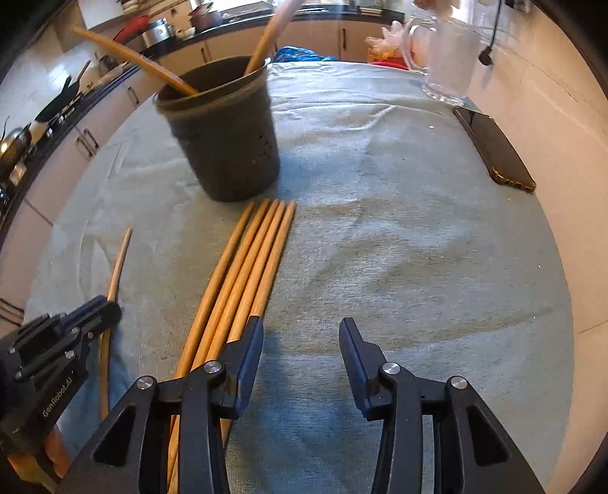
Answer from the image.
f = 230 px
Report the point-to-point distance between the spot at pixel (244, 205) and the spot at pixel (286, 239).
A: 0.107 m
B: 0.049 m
B

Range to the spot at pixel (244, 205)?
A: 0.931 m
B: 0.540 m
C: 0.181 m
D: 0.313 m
C

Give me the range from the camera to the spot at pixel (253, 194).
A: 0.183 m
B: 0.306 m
A

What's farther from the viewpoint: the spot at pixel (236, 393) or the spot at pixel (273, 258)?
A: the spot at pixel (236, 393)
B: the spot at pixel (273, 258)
B

